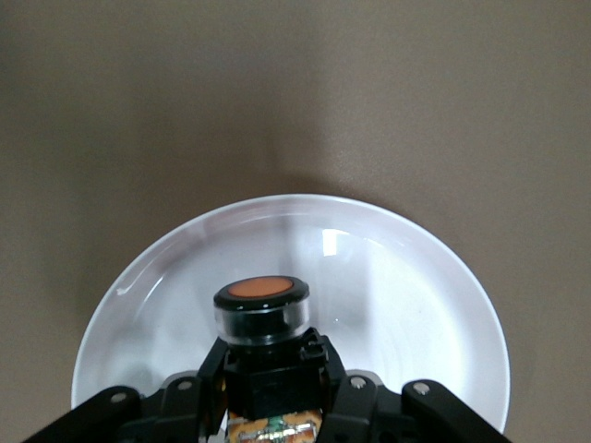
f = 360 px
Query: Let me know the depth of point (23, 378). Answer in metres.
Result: Estimated at 0.160 m.
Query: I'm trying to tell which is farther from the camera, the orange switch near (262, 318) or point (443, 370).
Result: The more distant is point (443, 370).
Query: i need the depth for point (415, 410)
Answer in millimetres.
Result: Close to 100 mm.
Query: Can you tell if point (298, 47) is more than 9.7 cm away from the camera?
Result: Yes.
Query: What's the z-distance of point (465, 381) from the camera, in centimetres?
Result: Close to 16.6 cm.
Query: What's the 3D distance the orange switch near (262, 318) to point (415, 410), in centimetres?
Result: Roughly 5.0 cm in a straight line.
